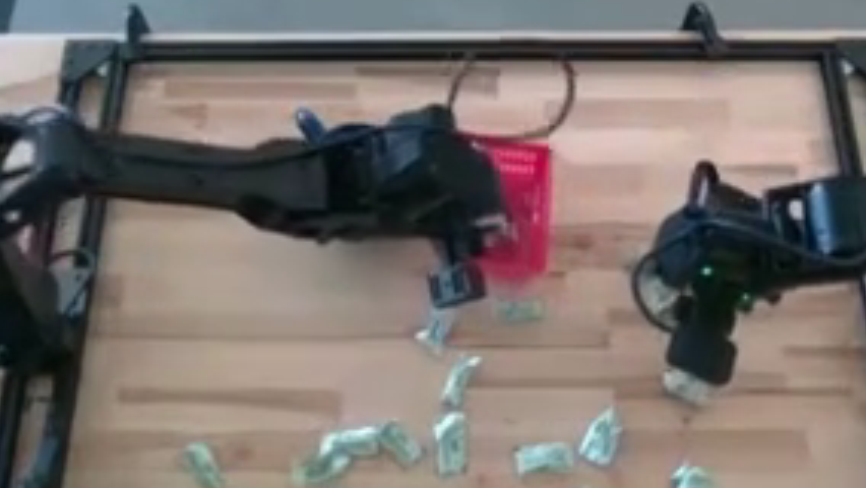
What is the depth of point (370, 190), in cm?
77.6
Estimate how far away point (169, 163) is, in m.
0.715
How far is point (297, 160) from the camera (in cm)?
76.2
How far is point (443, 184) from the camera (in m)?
0.758
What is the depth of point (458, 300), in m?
0.878
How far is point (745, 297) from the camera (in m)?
0.855
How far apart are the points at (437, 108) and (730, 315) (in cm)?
33.2
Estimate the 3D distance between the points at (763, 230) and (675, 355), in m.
0.155
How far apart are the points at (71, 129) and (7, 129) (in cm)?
4.9
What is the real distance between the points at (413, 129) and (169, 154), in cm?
26.1
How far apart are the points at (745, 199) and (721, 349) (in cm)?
15.0
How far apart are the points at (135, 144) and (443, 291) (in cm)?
31.1
